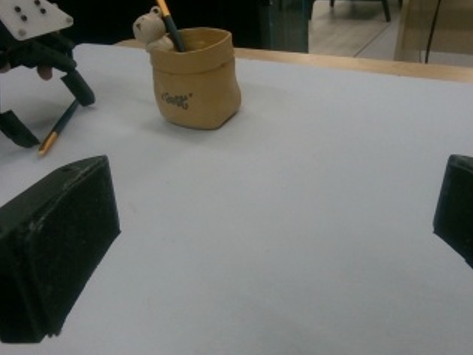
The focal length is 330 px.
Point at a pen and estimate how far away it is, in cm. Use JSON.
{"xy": [65, 119], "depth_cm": 36.6}
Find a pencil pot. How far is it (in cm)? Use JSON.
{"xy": [196, 89], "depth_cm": 28.9}
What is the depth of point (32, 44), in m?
0.320
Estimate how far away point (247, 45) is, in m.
1.593
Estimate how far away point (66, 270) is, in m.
0.069
